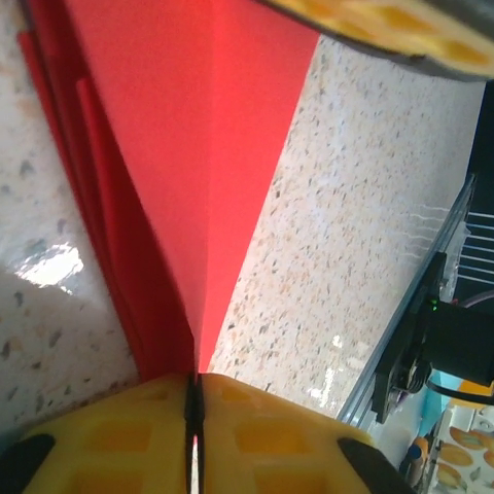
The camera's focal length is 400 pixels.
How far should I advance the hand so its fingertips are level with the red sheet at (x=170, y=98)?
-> 0.9 centimeters
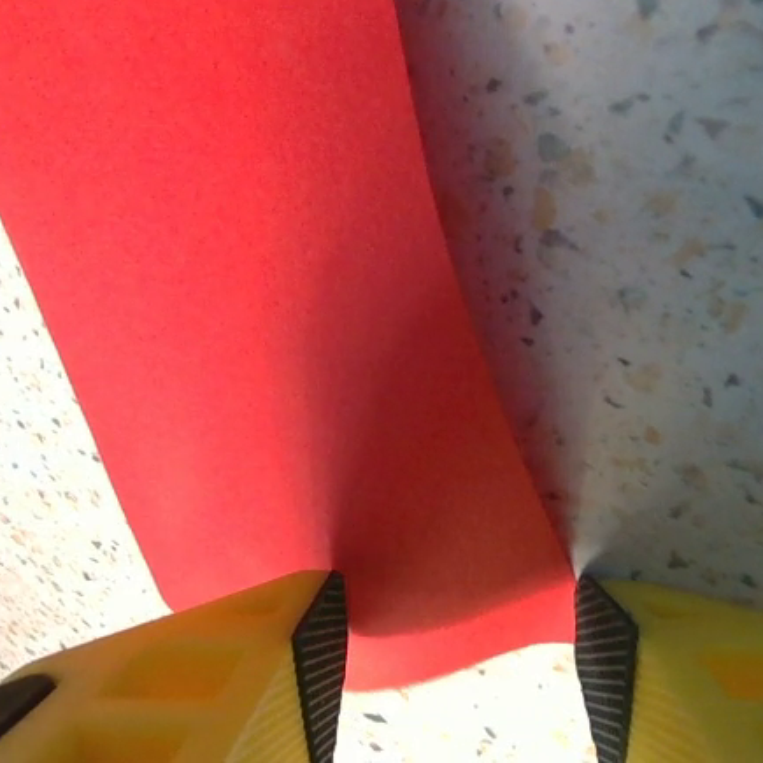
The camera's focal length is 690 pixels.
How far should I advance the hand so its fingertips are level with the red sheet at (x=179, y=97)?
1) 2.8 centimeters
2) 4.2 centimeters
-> 1) 2.8 centimeters
